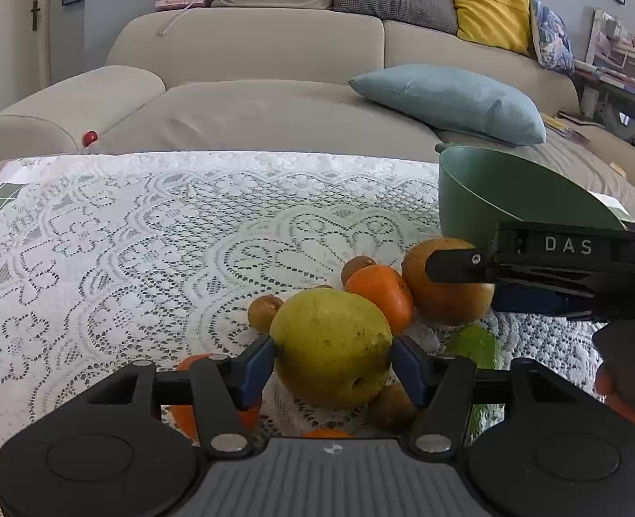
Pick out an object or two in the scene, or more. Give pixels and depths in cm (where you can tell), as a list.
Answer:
- yellow pear [331,349]: 15.0 cm
- lace tablecloth [144,246]
- beige sofa [256,68]: 102.4 cm

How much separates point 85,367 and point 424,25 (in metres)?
1.398

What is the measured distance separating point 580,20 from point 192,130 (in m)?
1.914

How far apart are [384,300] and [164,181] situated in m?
0.312

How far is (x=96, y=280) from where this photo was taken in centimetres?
24.1

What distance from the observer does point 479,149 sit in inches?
13.47

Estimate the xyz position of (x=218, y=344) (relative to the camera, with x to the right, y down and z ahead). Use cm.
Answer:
(-6.3, 5.5, 21.1)

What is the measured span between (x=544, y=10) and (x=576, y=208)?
139.1cm

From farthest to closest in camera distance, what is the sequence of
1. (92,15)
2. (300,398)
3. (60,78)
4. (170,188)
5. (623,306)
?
(60,78)
(92,15)
(170,188)
(300,398)
(623,306)

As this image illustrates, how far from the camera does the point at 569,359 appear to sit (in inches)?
8.42

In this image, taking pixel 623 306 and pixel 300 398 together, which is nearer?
pixel 623 306

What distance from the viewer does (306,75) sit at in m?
1.049

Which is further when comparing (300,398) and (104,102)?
(104,102)

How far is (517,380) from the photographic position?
0.079m

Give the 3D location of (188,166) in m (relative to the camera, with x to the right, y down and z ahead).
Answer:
(-0.170, -0.119, 0.424)

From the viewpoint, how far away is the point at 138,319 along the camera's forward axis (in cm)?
21.9

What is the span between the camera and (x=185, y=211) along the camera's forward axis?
33.6 centimetres

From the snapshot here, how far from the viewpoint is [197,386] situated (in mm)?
84
